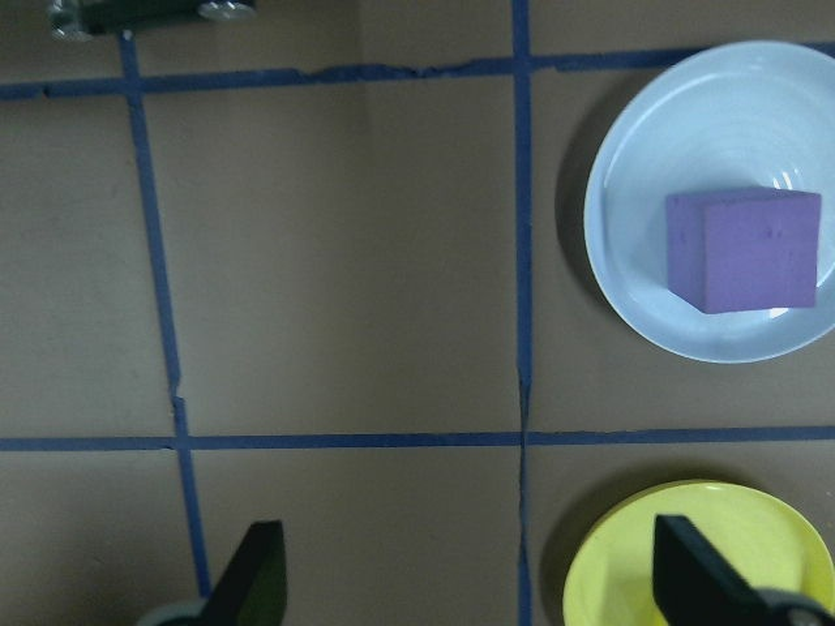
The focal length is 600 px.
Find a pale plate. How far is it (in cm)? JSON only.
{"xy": [740, 116], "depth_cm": 35.8}
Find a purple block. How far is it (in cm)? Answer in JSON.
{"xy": [740, 244], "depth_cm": 31.4}
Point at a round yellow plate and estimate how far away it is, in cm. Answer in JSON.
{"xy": [766, 540], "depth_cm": 42.1}
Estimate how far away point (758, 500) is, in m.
0.409
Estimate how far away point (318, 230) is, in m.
0.392
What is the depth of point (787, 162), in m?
0.363
